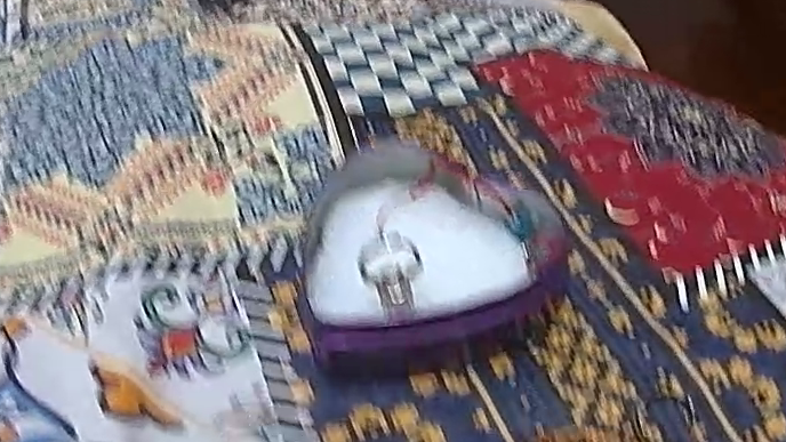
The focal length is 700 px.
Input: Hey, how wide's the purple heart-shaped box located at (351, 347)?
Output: It's about 9.3 cm across.
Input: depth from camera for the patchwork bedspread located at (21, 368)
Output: 22.2 cm from the camera.
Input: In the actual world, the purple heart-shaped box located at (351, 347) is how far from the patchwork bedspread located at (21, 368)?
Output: 12.2 cm
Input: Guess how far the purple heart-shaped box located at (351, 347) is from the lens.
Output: I'd estimate 23.3 cm.
